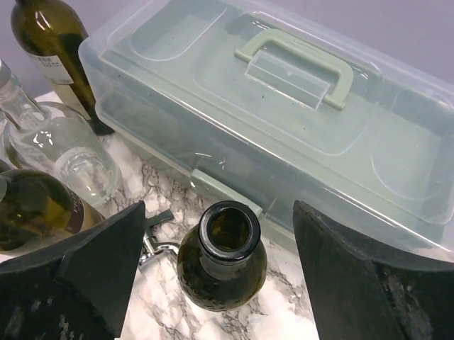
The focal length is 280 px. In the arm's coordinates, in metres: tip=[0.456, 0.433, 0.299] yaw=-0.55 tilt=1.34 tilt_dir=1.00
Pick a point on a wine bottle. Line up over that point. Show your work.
Wine bottle: at (40, 208)
Where the gripper would land: (218, 208)
Offset right in the image ≈ -0.140 m
Offset up in the image ≈ 0.026 m
Image right, in the arm's axes = (cos(yaw), sin(yaw)) = (cos(-0.55), sin(-0.55)) = (0.853, -0.523)
Image up, in the arm's axes = (-sin(yaw), cos(yaw)) = (0.523, 0.853)
Move = offset right × image right + offset up × image up = -0.140 × (0.853, -0.523) + 0.026 × (0.523, 0.853) = (-0.106, 0.095) m
New position = tip + move = (0.456, 0.433) + (-0.106, 0.095) = (0.350, 0.528) m
Distance to move = √((-0.106)² + 0.095²) = 0.142 m
Lined up before the move (within 0.02 m)? 0.142 ≥ 0.02, so no
